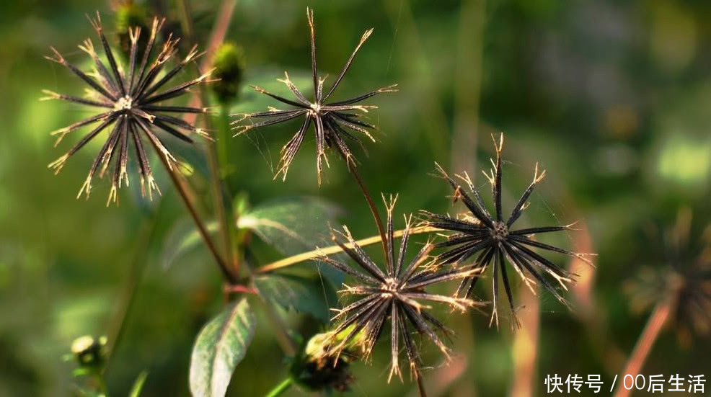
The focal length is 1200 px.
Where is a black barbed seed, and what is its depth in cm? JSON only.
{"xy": [498, 239], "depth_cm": 14.8}
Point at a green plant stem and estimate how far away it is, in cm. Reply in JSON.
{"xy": [336, 249], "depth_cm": 16.1}
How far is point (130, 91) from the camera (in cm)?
15.2
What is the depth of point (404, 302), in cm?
14.3
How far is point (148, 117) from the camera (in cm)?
14.8
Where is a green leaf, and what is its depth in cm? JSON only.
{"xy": [295, 227], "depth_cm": 18.0}
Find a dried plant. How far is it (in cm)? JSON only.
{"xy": [129, 107], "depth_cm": 15.0}
